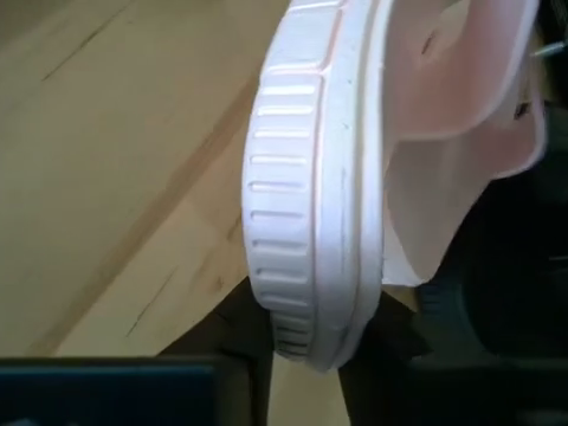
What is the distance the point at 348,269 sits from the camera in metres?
0.068

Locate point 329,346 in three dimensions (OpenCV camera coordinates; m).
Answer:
(0.009, 0.027, 0.077)

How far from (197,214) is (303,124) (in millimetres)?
84

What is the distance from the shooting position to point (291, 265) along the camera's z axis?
0.231 feet

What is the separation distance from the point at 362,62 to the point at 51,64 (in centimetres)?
9.9

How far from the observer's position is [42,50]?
0.115 m

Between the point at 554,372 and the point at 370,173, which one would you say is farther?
the point at 370,173

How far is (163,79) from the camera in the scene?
0.140 m

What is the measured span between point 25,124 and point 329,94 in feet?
0.308

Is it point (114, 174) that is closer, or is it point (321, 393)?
point (114, 174)

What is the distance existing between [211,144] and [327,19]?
82 millimetres

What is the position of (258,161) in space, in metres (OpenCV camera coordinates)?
(-0.005, -0.010, 0.072)

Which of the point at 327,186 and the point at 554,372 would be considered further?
the point at 327,186

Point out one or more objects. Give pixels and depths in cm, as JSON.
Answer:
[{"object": "pink slide", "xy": [341, 166], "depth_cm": 6.8}]

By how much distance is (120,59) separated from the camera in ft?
0.427

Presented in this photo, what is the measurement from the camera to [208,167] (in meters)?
0.149

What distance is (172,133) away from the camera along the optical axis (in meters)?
0.140

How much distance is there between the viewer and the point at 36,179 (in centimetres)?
11.2
